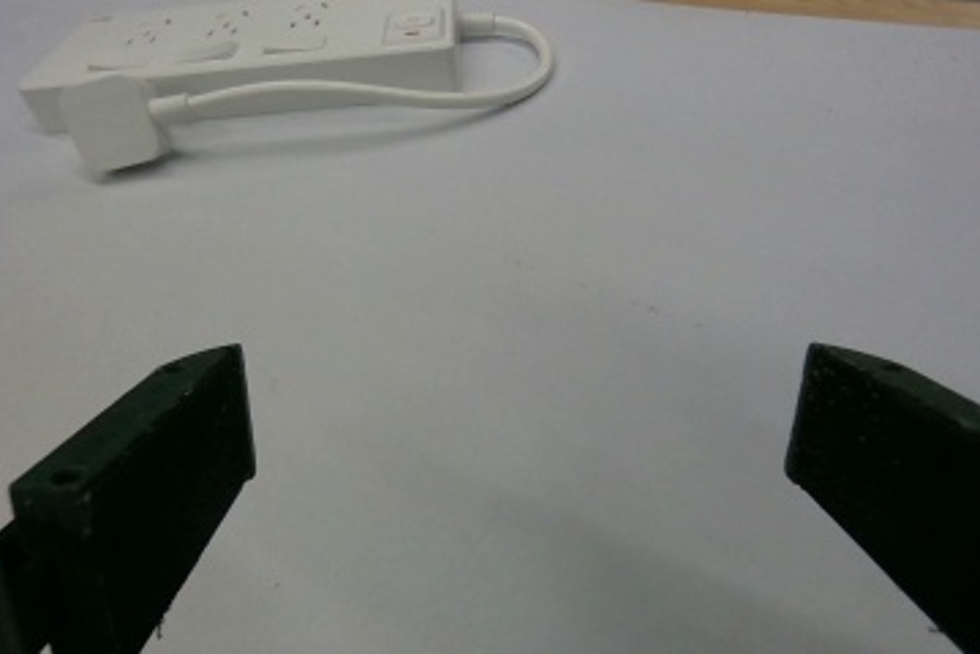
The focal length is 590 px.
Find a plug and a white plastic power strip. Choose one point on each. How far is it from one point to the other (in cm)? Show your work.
Plug: pixel (118, 134), depth ≈ 25.3 cm
White plastic power strip: pixel (328, 44), depth ≈ 27.9 cm
Gap across the image ≈ 9.8 cm
Depth gap = 27.9 - 25.3 = 2.6 cm
Distance = sqrt(gap across the image^2 + depth gap^2) = sqrt(9.8^2 + 2.6^2) = 10.1 cm
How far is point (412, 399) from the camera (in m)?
0.168
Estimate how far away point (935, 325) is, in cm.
16.8
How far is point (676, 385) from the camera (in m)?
0.163
